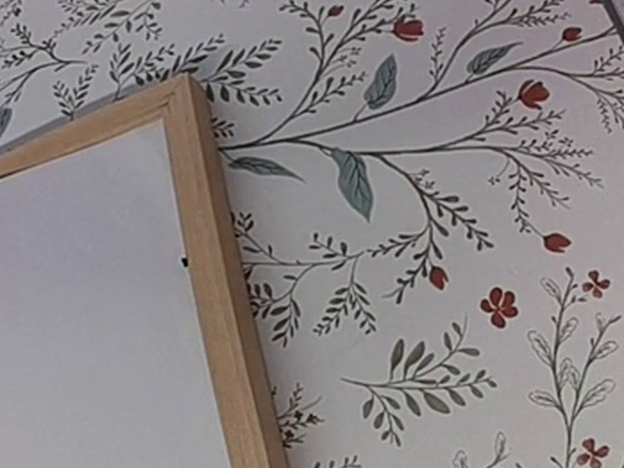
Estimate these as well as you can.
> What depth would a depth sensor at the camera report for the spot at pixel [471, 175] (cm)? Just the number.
28.0
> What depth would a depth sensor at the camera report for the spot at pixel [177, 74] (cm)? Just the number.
33.7
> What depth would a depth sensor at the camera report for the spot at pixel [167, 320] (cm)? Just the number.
28.1
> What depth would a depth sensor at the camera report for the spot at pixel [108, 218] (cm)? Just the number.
30.0
